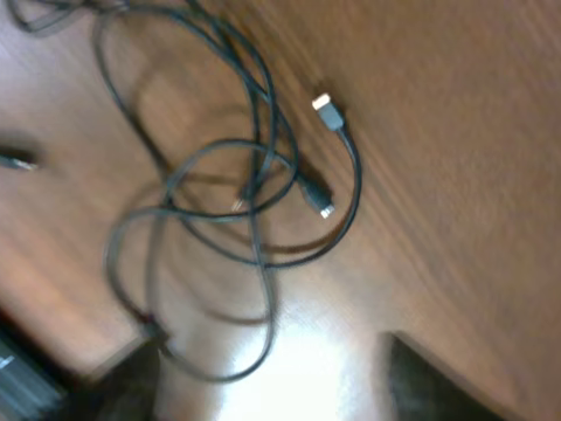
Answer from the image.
Input: What's the distance from my viewpoint to the spot at <314, 295>?
Output: 13.0 in
Input: So how far away from us is the spot at <158, 153> in this picture?
Output: 12.1 in
Input: Please tell me the depth of the spot at <220, 35> as seen from the camera.
Output: 11.2 in
Input: please estimate depth for the spot at <180, 130>
Output: 11.9 in
Input: How far back from the lens is the spot at <188, 57>?
Output: 11.4 in
Input: i need the depth for the spot at <382, 262>
Output: 12.6 in
Input: Quick check: how far is the spot at <188, 57> from the spot at <180, 130>?
Output: 2.2 in
Input: Quick one: depth of the spot at <269, 179>?
Output: 12.2 in
